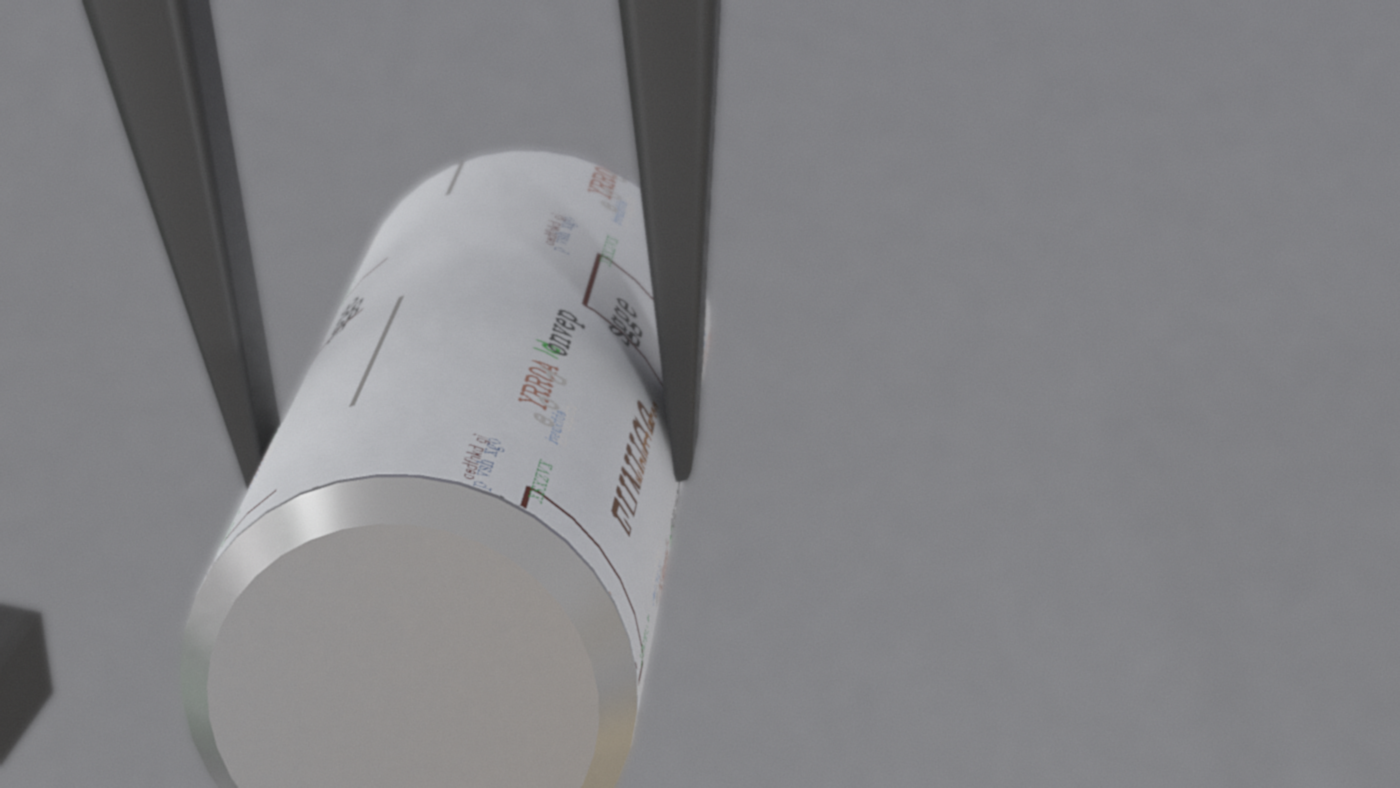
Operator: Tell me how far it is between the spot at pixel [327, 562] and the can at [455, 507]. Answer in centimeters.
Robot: Approximately 1.6 cm.
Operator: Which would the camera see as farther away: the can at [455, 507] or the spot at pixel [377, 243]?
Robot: The spot at pixel [377, 243] is further.
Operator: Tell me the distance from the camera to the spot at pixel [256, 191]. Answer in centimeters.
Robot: That's 232.7 cm.
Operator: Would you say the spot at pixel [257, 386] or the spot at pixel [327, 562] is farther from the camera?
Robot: Looks like the spot at pixel [257, 386].
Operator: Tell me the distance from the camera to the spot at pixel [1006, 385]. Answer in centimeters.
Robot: About 214.9 cm from the camera.
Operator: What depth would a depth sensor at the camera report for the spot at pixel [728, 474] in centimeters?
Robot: Around 207.8 cm.
